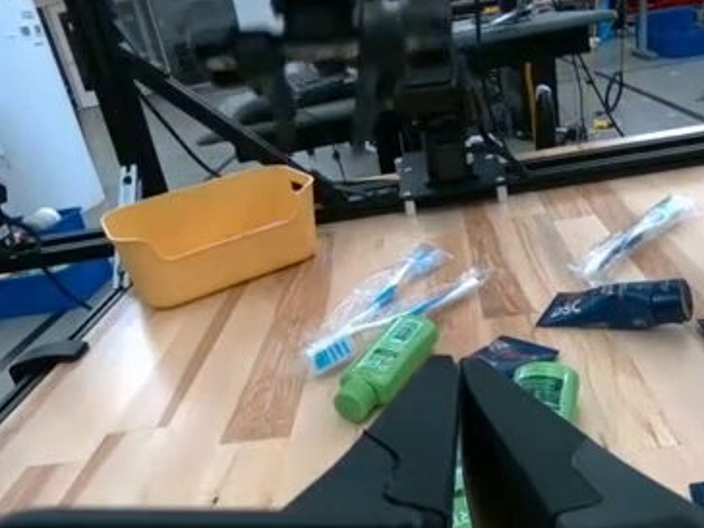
(1) Is point (x=662, y=376) nearer to the point the photo was taken from than point (x=687, y=470)?
Solution: no
(2) I'd like the distance from the camera to point (x=654, y=8). In m, please. A rough figure will do.
Solution: about 4.26 m
(3) Say the depth of point (x=132, y=397). In m, please. A rough figure will do.
Solution: about 0.48 m
(4) what depth is point (x=405, y=227) at
In m, please. A rough figure will do.
Solution: about 0.71 m
(5) What's the camera's distance to point (x=0, y=57)? In m, please. A rough figure will do.
Solution: about 3.37 m
